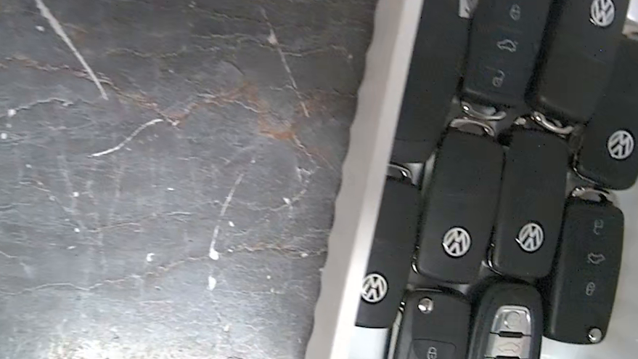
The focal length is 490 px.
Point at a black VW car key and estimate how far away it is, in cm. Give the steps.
Pixel: (536, 150)
Opposite edges: (519, 278), (540, 131)
Span in the image = √((540 - 519)² + (278 - 131)²) = 148 px
Physical span ≈ 6.3 cm
Depth = focal length × physical span / span in the image = 490 × 6.3 / 148 = 20.9 cm
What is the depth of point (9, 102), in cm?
20.5
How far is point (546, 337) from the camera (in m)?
0.24
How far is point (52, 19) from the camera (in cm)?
20.4
